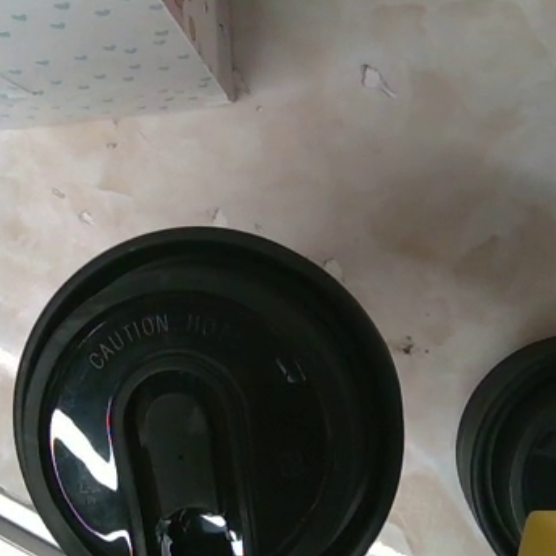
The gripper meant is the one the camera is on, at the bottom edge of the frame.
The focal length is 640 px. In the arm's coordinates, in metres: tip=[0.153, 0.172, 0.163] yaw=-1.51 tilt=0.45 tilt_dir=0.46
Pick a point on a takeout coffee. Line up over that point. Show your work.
Takeout coffee: at (209, 424)
Where the gripper would land: (278, 480)
Gap right in the image ~ -0.013 m
Gap up in the image ~ 0.010 m
Image right, in the arm's axes = (cos(yaw), sin(yaw)) = (cos(-1.51), sin(-1.51)) = (0.061, -0.998)
Image up, in the arm's axes = (-sin(yaw), cos(yaw)) = (0.998, 0.061)
Move = gap right * image right + gap up * image up = -0.013 * (0.061, -0.998) + 0.010 * (0.998, 0.061) = (0.009, 0.014) m
New position = tip + move = (0.153, 0.172) + (0.009, 0.014) = (0.162, 0.186) m
Distance to move = sqrt(0.009**2 + 0.014**2) = 0.017 m
Lined up before the move (within 0.02 m)? 0.017 < 0.02, so yes
